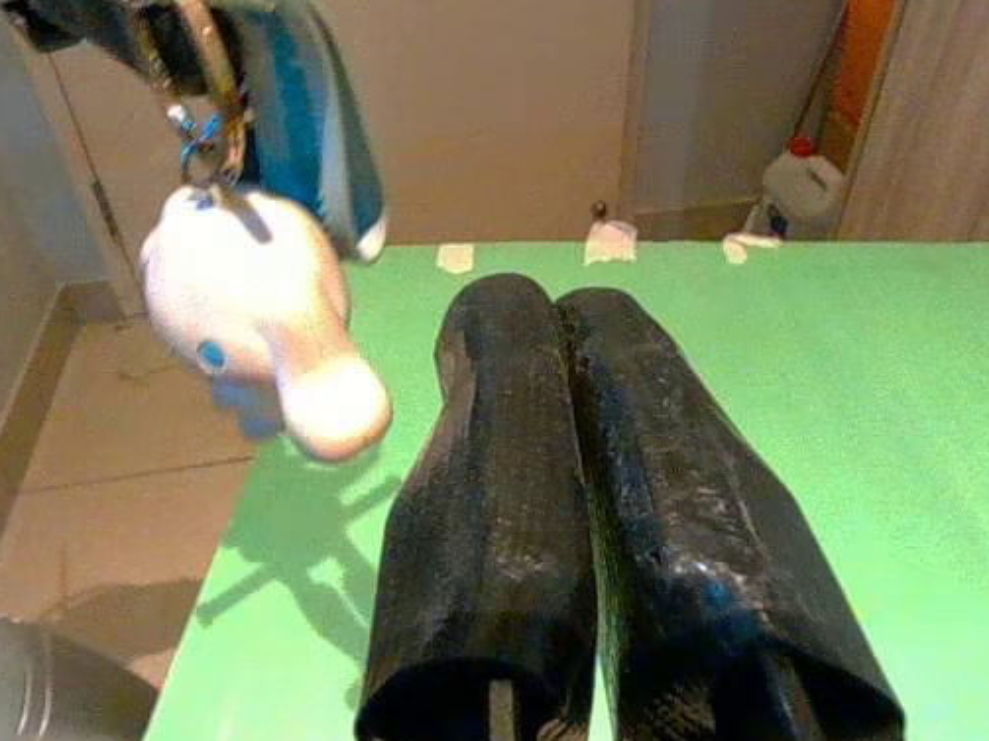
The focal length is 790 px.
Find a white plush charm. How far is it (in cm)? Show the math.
Pixel: (262, 323)
Opposite edges: (206, 189), (305, 451)
Span in the image = sqrt((305 - 206)**2 + (451 - 189)**2) = 280 px
True span ~ 4.2 cm
Distance from the camera = focal length * true span / span in the image = 790 * 4.2 / 280 = 11.8 cm
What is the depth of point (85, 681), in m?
0.468
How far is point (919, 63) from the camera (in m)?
0.975
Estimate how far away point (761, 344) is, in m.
0.606
